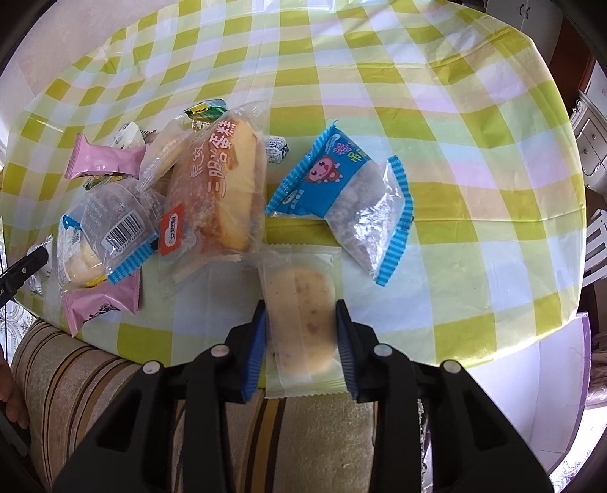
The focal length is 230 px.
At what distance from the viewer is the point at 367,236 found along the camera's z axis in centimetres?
12.7

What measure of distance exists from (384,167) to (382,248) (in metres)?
0.048

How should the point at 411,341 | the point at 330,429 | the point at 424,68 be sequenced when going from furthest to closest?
the point at 424,68, the point at 411,341, the point at 330,429

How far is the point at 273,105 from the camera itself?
221 millimetres

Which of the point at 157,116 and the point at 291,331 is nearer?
the point at 291,331

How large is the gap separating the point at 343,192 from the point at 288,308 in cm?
6.8

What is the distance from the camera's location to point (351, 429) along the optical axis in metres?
0.098

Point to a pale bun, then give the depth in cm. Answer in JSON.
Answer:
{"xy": [300, 303], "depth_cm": 11.0}

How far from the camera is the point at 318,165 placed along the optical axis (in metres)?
0.133

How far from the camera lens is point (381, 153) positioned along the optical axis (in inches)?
7.24

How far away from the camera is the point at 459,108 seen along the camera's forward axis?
0.200 m

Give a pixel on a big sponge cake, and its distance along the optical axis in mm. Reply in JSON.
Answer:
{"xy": [220, 190], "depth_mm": 115}

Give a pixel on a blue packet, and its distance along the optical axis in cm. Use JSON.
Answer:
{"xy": [342, 190], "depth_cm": 12.5}

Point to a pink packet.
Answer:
(103, 300)

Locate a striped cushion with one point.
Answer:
(69,385)

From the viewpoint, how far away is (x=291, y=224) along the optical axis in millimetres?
159

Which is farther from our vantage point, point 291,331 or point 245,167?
point 245,167

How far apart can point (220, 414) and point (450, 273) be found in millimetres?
156

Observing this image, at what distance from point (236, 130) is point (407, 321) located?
0.158 m

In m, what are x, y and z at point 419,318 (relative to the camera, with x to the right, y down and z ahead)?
(0.073, 0.043, 0.129)

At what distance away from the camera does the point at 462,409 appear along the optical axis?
4.3 cm

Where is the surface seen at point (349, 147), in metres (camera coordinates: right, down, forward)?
(0.029, -0.064, 0.134)
